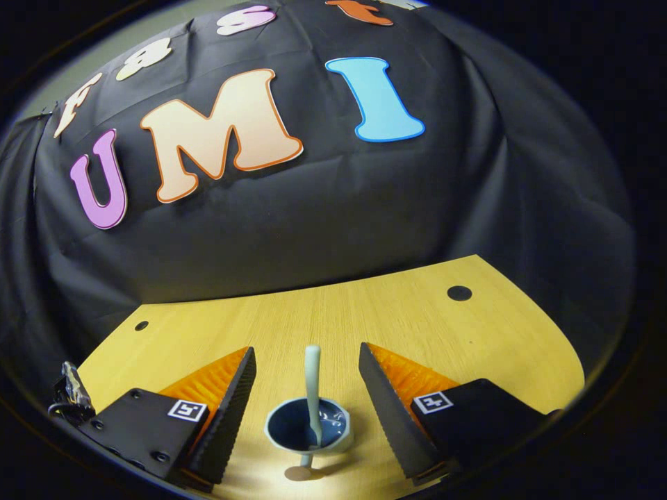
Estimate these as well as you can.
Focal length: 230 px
How far is the toothbrush at x=313, y=389 located from the surface at x=119, y=273?
A) 136.9cm
B) 35.6cm
C) 69.8cm
D) 268.4cm
=> C)
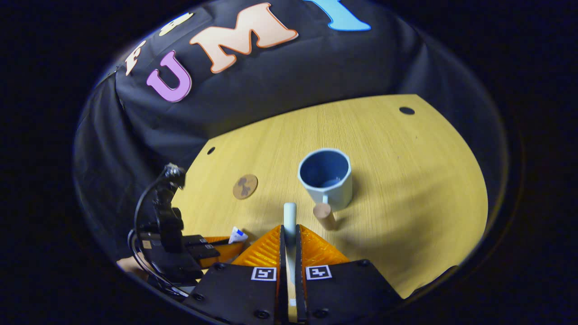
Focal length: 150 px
How far is the surface at x=247, y=265 located from the toothpaste at x=237, y=235?
A) 10.6cm
B) 22.5cm
=> B)
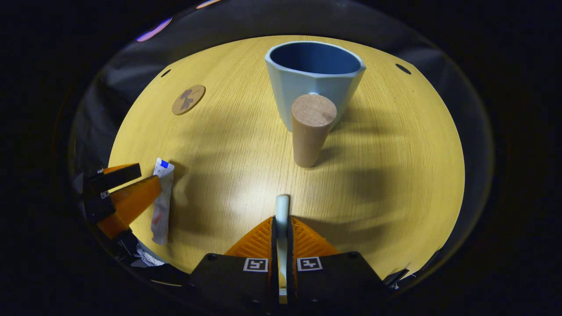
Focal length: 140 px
How far is the toothbrush at x=281, y=211 located from the cup at x=314, y=74?
A) 19.5cm
B) 13.7cm
=> B)
